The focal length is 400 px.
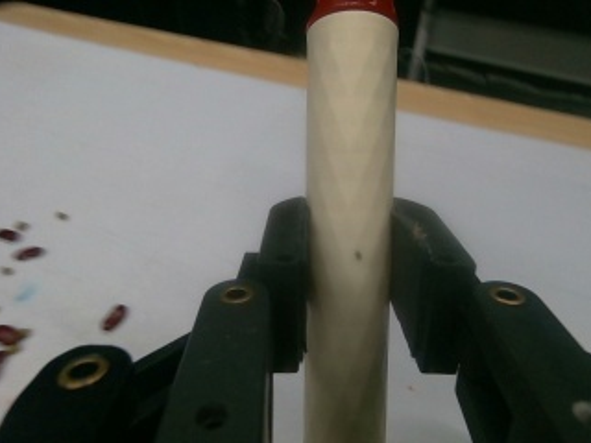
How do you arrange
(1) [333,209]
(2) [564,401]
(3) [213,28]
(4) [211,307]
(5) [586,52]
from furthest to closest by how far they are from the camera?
(3) [213,28] → (5) [586,52] → (1) [333,209] → (4) [211,307] → (2) [564,401]

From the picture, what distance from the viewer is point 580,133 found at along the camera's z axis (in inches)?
13.97

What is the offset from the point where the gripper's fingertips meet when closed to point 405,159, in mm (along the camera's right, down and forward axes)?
(69, -53, 188)

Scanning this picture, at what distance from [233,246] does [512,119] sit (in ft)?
0.976

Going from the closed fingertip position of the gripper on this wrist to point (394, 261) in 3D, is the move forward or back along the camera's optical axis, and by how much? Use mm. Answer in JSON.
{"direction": "back", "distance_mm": 20}

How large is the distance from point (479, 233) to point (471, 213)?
1.8cm

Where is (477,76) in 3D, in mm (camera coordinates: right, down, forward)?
(734, -585, 1577)

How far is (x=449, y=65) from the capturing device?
154.8 centimetres

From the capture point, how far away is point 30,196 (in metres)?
0.273

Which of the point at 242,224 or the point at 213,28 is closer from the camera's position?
the point at 242,224

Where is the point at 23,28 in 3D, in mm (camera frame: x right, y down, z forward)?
(-315, -224, 477)

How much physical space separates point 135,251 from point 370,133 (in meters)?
0.189

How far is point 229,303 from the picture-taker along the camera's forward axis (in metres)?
0.071

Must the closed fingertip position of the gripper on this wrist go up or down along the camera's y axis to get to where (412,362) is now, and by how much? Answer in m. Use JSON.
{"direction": "down", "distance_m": 0.061}

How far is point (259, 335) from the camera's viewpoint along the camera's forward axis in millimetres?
63

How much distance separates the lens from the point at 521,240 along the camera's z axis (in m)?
0.242

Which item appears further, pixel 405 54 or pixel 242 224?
pixel 405 54

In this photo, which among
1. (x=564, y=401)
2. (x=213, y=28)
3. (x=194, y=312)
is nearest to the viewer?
(x=564, y=401)

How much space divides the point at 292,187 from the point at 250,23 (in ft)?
5.407

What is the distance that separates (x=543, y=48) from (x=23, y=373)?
5.686ft

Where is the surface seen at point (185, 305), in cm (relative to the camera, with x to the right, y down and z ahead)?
(-5.7, 4.4, 21.2)

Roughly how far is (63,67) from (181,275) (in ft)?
1.018

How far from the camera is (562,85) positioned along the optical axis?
1.474 m

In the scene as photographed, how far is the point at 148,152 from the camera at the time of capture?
30.8 centimetres

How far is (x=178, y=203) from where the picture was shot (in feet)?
0.877

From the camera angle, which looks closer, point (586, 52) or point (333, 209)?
point (333, 209)

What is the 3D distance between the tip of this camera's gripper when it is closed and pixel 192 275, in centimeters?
13.6
